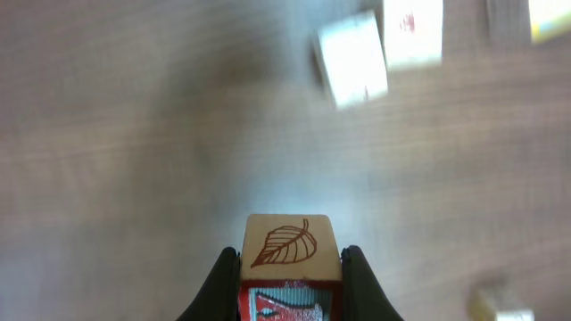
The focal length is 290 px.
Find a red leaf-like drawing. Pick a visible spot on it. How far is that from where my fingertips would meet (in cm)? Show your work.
Where the fingertips would meet: at (283, 263), depth ≈ 9.5 cm
Red leaf-like drawing: at (290, 245), depth ≈ 8.9 cm
Ahead = object depth - fingertip depth = 8.9 - 9.5 = -0.6 cm
Right of the fingertips ≈ 0.2 cm
Down from the fingertips ≈ -0.8 cm
Total distance = √(ahead² + right² + down²) = √((-0.6)² + 0.2² + (-0.8)²) = 1.0 cm
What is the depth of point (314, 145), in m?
0.192
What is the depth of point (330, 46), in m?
0.143
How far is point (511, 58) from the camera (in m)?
0.178
